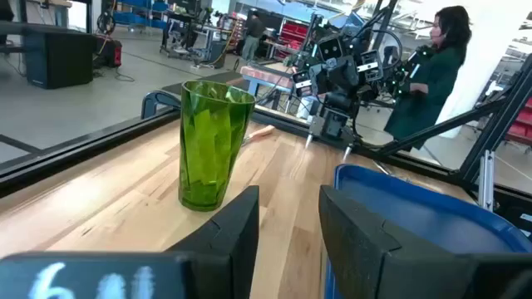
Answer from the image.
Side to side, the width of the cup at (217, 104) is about 7.3 centimetres.
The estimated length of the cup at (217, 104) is 17.0 centimetres.
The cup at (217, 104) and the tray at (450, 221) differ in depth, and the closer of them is the cup.
